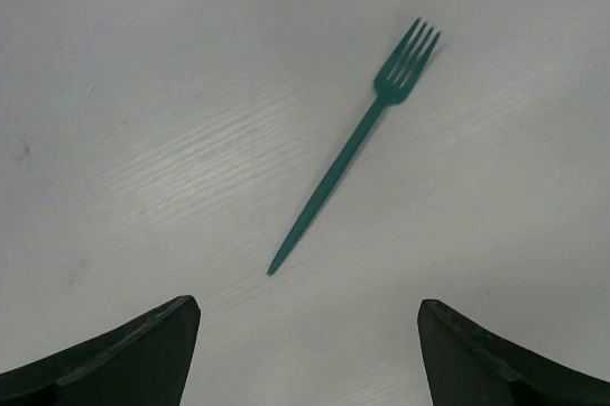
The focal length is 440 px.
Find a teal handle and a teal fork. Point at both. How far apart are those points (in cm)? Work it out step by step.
Teal handle: pixel (332, 177), depth ≈ 27.4 cm
Teal fork: pixel (401, 70), depth ≈ 26.6 cm
Gap in the image plane ≈ 7.7 cm
Depth gap = 27.4 - 26.6 = 0.8 cm
Distance = √(gap in the image plane² + depth gap²) = √(7.7² + 0.8²) = 7.7 cm
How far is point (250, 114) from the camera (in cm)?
27.4
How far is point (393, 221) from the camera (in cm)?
27.8
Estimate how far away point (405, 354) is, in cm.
28.6
